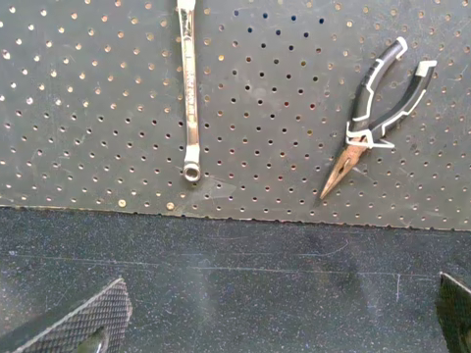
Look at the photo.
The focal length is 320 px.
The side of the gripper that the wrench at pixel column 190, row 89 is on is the left.
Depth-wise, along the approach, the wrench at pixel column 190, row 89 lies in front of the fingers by 22.8 centimetres.
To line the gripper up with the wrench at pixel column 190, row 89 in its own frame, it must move 1.4 centimetres up.
